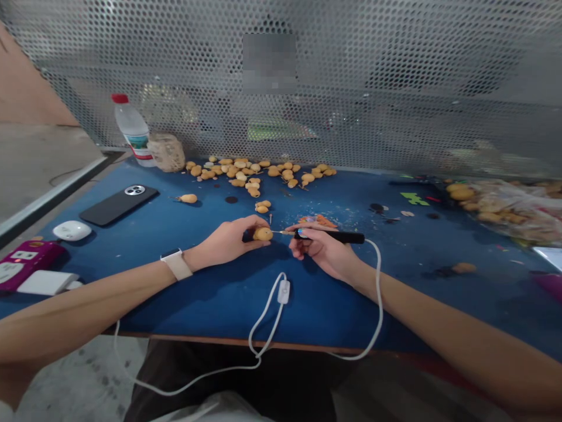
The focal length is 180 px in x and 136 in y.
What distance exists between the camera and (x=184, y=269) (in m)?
0.242

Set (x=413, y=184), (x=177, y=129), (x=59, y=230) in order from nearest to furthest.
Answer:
(x=59, y=230), (x=177, y=129), (x=413, y=184)

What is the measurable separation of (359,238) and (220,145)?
51.9 cm

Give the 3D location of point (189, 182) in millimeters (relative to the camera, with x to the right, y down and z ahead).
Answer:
(-252, -104, 465)

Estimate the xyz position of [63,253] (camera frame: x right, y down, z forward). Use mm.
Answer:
(-374, 98, 245)

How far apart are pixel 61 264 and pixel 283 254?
0.387 meters

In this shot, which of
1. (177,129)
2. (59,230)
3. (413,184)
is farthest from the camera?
(413,184)

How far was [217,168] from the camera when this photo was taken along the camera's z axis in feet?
1.672

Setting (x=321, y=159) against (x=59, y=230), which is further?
(x=321, y=159)

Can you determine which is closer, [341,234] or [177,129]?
[341,234]

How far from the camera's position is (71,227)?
0.275 metres

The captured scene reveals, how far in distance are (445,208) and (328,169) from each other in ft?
1.095

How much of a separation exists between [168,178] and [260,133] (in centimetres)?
33.2

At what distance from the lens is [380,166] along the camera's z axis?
0.675 meters

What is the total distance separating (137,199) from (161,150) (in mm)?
179

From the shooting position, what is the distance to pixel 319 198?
0.521 m

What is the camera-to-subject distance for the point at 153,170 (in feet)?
1.565

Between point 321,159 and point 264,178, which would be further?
point 321,159

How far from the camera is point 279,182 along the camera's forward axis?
0.535 metres

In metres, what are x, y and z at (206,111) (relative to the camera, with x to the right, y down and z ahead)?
(-0.222, -0.397, 0.519)

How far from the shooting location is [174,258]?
237 mm

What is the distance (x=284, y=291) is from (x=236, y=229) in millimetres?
150

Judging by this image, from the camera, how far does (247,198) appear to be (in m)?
0.464
